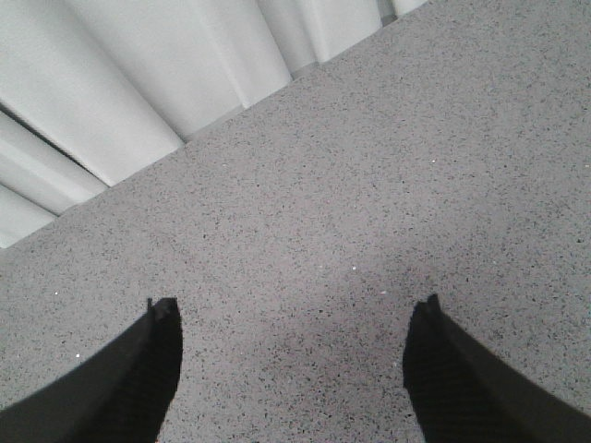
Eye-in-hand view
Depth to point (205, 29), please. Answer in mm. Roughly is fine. 446
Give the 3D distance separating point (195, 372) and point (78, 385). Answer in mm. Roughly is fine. 382
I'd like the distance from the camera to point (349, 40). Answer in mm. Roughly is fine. 560
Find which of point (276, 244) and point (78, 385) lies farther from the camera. point (276, 244)
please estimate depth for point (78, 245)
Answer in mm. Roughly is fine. 533
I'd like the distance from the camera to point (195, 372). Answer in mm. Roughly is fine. 428
